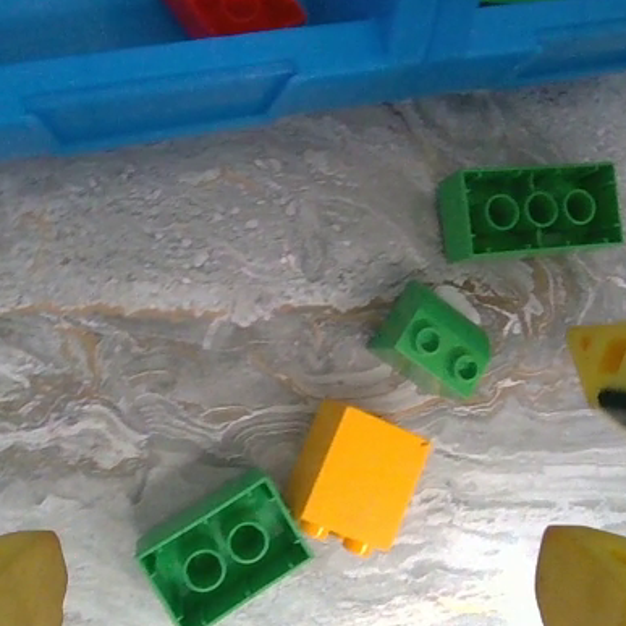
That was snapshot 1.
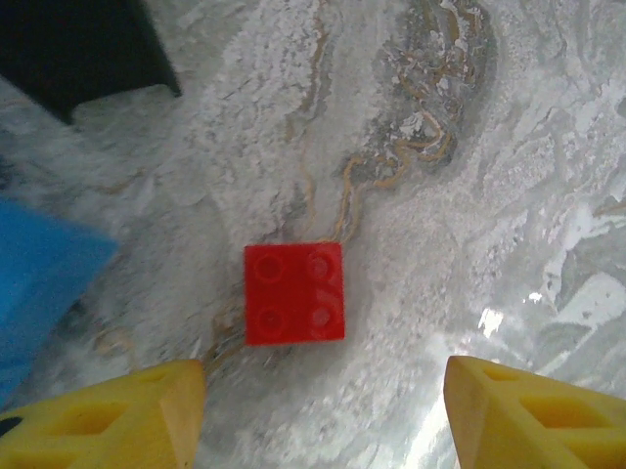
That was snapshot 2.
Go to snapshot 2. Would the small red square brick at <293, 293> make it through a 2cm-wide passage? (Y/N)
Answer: N
